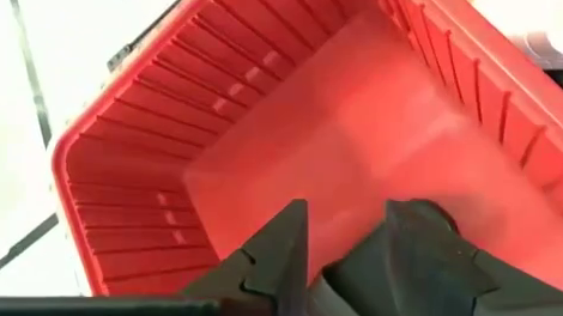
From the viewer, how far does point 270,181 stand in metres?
0.561

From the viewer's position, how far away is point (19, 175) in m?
2.564

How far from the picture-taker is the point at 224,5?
42.4cm

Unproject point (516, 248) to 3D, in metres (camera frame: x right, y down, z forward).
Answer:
(0.253, 0.098, 0.396)

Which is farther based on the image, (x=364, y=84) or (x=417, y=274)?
(x=364, y=84)

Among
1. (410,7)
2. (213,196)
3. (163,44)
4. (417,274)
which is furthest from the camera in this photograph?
(213,196)

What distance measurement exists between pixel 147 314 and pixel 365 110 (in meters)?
0.493

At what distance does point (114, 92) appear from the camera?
0.456 meters

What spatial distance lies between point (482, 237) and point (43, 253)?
250.6cm

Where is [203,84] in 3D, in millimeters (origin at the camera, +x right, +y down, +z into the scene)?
(-99, -95, 508)

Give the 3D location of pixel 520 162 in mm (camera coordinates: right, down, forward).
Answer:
(250, 5, 383)

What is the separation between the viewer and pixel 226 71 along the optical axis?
0.507 meters

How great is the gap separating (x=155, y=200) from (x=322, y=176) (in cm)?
24.0

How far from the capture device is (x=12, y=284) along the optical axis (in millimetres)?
2416

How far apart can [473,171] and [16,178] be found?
2.856 m

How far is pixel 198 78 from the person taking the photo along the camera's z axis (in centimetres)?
49.5

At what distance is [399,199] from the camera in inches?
18.36

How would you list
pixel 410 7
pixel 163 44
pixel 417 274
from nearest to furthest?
pixel 417 274
pixel 410 7
pixel 163 44

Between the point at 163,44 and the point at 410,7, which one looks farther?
the point at 163,44

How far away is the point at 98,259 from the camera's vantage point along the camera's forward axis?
0.430 meters

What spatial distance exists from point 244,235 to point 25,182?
2471 mm

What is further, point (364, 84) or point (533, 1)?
point (364, 84)

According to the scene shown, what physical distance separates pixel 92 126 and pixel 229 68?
6.92 inches
